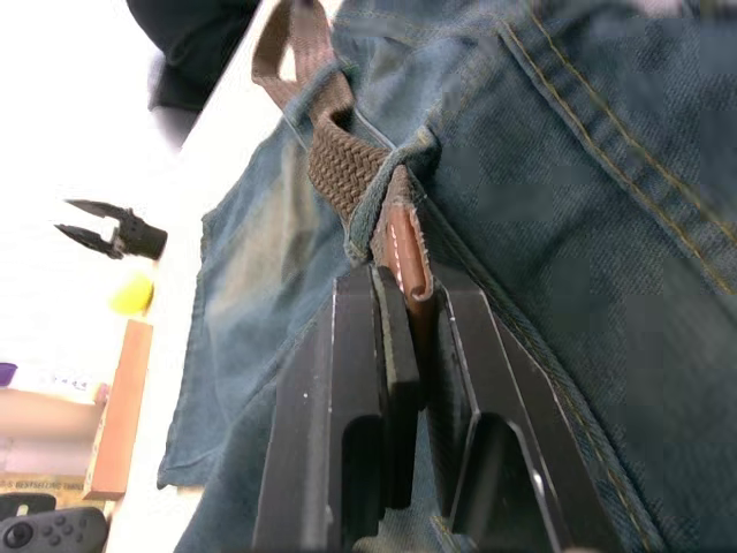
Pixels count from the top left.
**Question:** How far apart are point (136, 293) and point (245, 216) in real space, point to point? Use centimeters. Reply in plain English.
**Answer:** Straight-line distance, point (136, 293) to point (245, 216): 29.7 cm.

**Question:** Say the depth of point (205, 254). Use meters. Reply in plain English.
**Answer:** In this image, the depth of point (205, 254) is roughly 0.466 m.

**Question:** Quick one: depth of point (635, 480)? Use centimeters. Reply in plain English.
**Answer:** The z-distance from the camera to point (635, 480) is 8.6 cm.

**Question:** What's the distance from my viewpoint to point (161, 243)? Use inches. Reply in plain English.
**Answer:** The distance from the camera to point (161, 243) is 26.2 in.

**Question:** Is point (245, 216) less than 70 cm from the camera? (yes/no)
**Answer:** yes

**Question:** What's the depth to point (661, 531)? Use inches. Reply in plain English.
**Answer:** The z-distance from the camera to point (661, 531) is 3.2 in.

